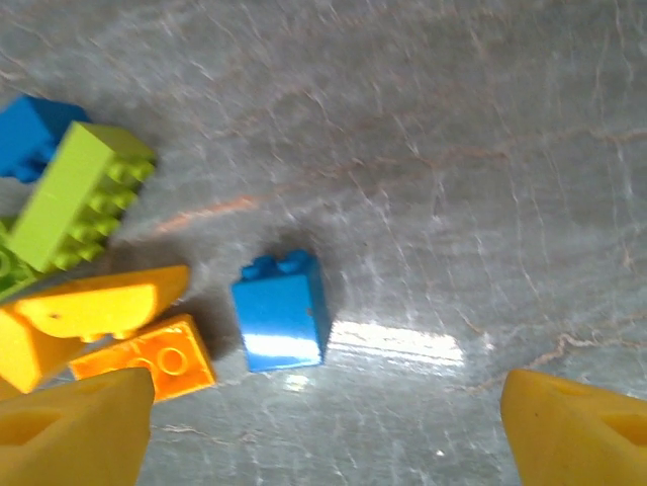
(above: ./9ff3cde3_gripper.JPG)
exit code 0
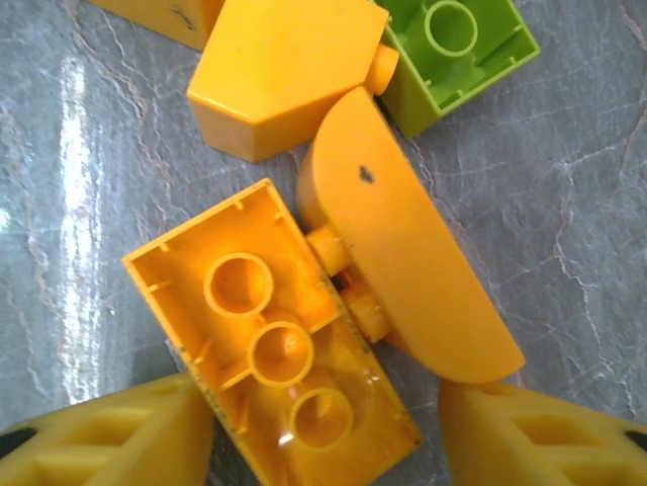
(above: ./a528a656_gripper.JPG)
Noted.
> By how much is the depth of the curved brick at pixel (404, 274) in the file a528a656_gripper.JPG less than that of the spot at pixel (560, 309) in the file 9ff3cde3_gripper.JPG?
10.4 centimeters
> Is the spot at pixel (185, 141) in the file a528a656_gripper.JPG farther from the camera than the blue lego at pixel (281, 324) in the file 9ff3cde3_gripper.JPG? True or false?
false
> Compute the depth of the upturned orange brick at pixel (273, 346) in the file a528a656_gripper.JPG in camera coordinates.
7.7 centimeters
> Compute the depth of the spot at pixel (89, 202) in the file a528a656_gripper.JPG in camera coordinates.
9.3 centimeters
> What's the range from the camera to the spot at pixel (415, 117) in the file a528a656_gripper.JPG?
9.5 centimeters
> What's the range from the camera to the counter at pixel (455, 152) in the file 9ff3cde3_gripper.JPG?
16.8 centimeters
